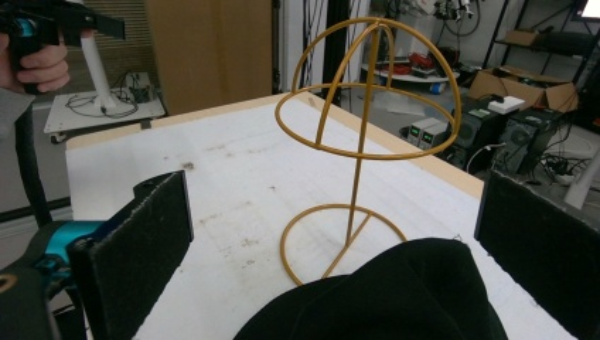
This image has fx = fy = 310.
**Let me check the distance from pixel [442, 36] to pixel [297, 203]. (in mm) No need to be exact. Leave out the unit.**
3532

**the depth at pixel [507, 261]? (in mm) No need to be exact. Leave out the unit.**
78

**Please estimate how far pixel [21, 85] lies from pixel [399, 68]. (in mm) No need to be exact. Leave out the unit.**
2988

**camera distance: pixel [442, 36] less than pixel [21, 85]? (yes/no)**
no

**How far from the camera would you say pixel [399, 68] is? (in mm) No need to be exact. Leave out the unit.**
2913

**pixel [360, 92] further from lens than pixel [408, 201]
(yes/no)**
yes

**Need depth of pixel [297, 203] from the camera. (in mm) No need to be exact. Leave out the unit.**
448

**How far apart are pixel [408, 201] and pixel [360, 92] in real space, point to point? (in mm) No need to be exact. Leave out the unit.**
2528

